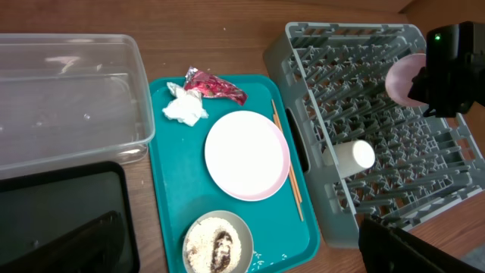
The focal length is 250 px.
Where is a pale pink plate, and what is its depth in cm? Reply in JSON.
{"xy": [246, 145], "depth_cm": 52.4}
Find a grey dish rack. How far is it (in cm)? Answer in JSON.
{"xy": [329, 60], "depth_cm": 65.7}
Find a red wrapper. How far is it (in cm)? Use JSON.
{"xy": [214, 87], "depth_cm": 51.3}
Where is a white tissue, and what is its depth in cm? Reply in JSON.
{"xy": [184, 110], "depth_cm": 47.1}
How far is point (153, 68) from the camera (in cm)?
50.6
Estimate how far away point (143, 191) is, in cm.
43.0
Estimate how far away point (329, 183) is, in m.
0.50
